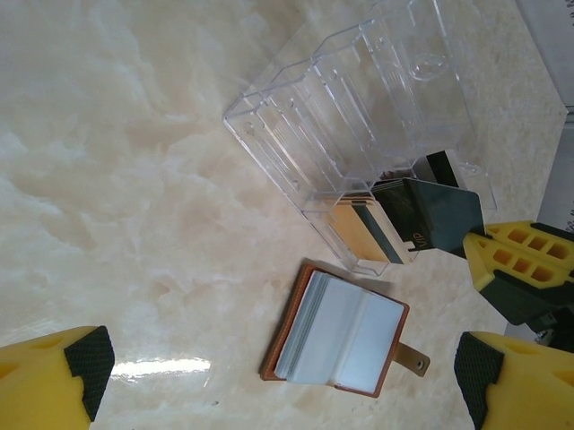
For this image, is the camera closer to point (152,371) or not, when compared with point (502,116)?
Answer: Yes.
I need to know: is point (32,47) over 8cm from the camera?
Answer: Yes.
please estimate depth for point (91,80)
Measure in centimeters. Leave out the unit.
Answer: 18.2
